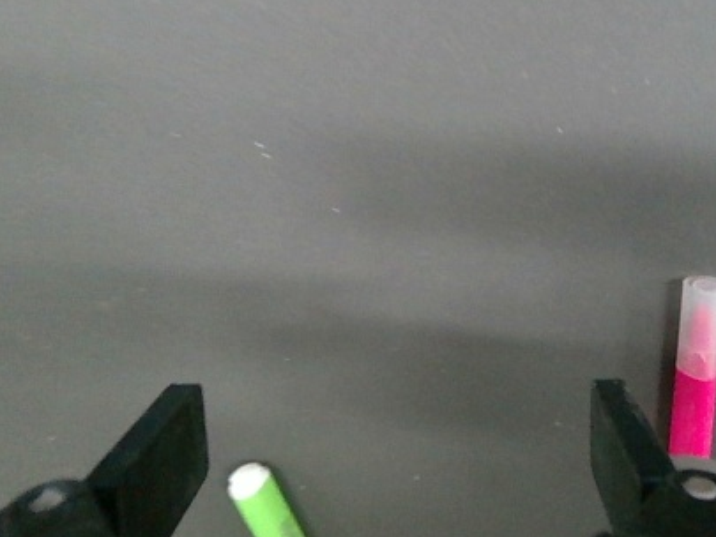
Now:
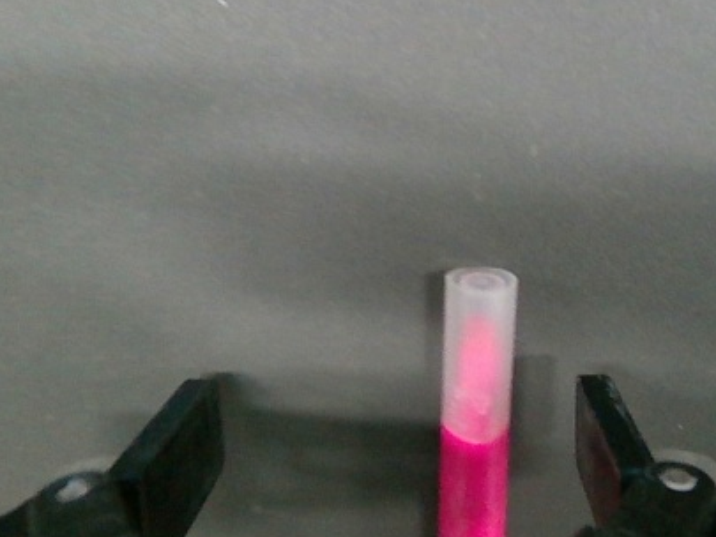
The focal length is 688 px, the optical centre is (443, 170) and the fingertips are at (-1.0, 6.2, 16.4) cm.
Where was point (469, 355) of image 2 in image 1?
[700, 330]
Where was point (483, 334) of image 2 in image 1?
[708, 318]
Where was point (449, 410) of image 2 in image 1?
[685, 361]
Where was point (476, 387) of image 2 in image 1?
[703, 348]
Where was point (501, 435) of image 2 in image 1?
[714, 377]
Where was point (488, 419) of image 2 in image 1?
[709, 367]
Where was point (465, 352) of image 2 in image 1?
[697, 328]
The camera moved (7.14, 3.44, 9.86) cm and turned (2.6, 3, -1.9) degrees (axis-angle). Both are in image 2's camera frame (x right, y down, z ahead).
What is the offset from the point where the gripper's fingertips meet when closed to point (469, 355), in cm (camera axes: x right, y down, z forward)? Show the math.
In image 1: (700, 330)
Lens distortion: small
Corrected for the turn = (700, 330) rotated by (-2.6, -3, 1.9) degrees = (657, 368)
Parallax in x = 657 - 469 = 188 px
Pixels from centre = 657 - 443 = 214 px
Depth = (focal length * move right - pixels from centre * move ahead) / parallax = (688 * 7.14 - 214 * 9.86) / 188 = (4912.32 - 2110.04) / 188 = 2802.28 / 188 = 14.9 cm
Right of the camera = (x - centre x) * depth / focal length = (469 - 443) * 14.9 / 688 = 0.6 cm
Down from the camera = (y - centre y) * depth / focal length = (355 - 170) * 14.9 / 688 = 4.0 cm
Offset = (right, down, depth) - fingertips = (0.6, 4.0, 14.9) - (-1.0, 6.2, 16.4) = (1.6, -2.2, -1.5) cm
Between the fingers? no
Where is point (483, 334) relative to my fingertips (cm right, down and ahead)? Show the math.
In image 1: (708, 318)
Lens distortion: small
Corrected for the turn = (708, 318) rotated by (-2.6, -3, 1.9) degrees = (665, 356)
Parallax in x = 665 - 483 = 182 px
Pixels from centre = 665 - 443 = 222 px
Depth = (focal length * move right - pixels from centre * move ahead) / parallax = (688 * 7.14 - 222 * 9.86) / 182 = (4912.32 - 2188.92) / 182 = 2723.4 / 182 = 15.0 cm
Right of the camera = (x - centre x) * depth / focal length = (483 - 443) * 15.0 / 688 = 0.9 cm
Down from the camera = (y - centre y) * depth / focal length = (334 - 170) * 15.0 / 688 = 3.6 cm
Offset = (right, down, depth) - fingertips = (0.9, 3.6, 15.0) - (-1.0, 6.2, 16.4) = (1.9, -2.6, -1.4) cm
Between the fingers? no
